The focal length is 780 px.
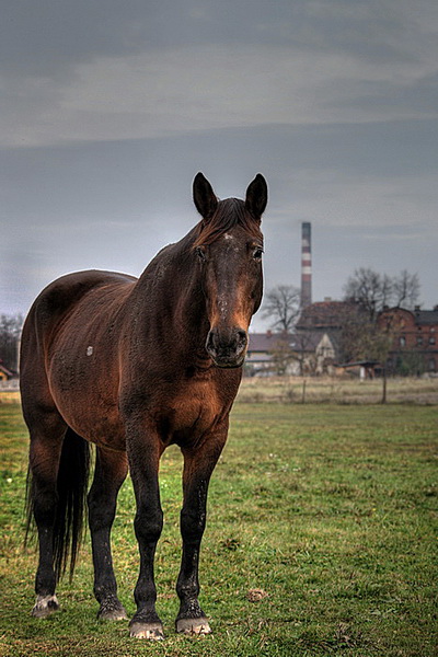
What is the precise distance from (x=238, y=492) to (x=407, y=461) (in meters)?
4.95

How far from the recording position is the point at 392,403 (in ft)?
109

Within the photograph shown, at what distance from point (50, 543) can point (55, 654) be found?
1533 millimetres

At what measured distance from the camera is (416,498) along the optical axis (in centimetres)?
1086

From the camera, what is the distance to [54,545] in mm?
6180

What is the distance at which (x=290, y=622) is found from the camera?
5.35 metres

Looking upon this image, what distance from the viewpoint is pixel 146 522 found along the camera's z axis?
4777mm

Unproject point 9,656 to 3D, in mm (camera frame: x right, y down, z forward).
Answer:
(-1234, 1930, 4598)

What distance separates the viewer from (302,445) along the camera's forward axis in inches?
703

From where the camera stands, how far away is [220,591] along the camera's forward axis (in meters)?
6.22

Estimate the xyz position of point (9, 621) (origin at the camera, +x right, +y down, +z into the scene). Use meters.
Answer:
(-1.49, 2.08, 5.56)

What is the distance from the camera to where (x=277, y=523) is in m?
9.12

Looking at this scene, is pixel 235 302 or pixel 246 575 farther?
pixel 246 575

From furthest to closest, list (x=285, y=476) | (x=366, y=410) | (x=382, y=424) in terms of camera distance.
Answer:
(x=366, y=410)
(x=382, y=424)
(x=285, y=476)

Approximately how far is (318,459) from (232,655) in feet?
36.2

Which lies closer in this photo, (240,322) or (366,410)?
(240,322)

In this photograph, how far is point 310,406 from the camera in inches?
1261

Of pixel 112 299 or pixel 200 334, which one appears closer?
pixel 200 334

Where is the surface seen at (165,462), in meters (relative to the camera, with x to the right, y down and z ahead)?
(-1.03, 2.59, 15.09)

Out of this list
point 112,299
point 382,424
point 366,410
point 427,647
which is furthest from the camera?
point 366,410

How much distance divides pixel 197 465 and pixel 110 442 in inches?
31.3

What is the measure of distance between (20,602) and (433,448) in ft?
42.6

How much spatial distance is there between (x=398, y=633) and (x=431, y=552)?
281 cm
